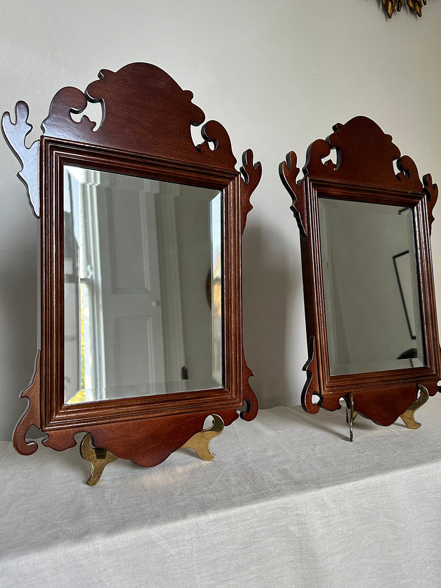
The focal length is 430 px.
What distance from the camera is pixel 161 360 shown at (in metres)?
0.78

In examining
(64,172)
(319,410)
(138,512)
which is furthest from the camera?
(319,410)

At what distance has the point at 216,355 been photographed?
2.73ft

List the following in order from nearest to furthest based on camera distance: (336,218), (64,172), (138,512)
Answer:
1. (138,512)
2. (64,172)
3. (336,218)

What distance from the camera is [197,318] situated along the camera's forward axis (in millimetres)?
826

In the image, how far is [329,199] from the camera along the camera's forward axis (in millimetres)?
951

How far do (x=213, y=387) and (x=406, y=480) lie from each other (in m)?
0.37

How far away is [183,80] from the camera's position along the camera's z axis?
1197 mm

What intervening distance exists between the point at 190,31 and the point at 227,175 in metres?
0.61

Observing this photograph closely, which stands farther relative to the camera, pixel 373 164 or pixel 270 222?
pixel 270 222

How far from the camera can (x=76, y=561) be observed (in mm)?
530

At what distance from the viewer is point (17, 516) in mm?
601

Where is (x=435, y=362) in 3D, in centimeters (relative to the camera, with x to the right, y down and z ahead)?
(50, 16, 100)

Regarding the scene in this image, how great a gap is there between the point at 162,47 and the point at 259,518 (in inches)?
45.6

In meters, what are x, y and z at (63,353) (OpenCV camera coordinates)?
(-0.25, 0.10, 0.69)

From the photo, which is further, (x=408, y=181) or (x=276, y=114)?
(x=276, y=114)

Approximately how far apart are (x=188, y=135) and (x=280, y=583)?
0.78 m

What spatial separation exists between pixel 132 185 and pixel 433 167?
122 cm

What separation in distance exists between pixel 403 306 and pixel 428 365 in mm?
148

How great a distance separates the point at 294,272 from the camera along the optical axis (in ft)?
4.28

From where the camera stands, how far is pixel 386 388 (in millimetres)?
937

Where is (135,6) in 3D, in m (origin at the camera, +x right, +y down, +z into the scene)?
(-0.23, -0.76, 1.14)

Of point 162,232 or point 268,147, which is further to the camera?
point 268,147
